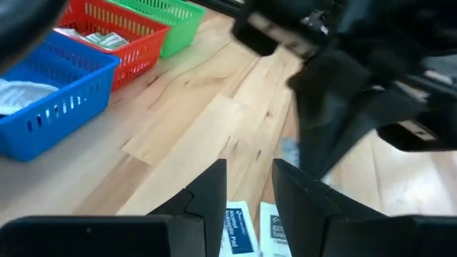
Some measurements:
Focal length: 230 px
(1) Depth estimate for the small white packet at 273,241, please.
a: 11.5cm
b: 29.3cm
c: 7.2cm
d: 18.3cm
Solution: d: 18.3cm
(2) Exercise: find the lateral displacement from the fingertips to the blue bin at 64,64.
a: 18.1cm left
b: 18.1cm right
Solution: a: 18.1cm left
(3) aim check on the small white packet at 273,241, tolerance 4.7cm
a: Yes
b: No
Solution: b: No
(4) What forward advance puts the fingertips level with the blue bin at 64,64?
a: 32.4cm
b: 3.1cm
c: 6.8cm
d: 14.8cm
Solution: d: 14.8cm
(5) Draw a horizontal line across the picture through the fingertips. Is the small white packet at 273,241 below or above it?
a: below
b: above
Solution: a: below
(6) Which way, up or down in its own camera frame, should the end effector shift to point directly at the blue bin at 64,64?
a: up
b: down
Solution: a: up
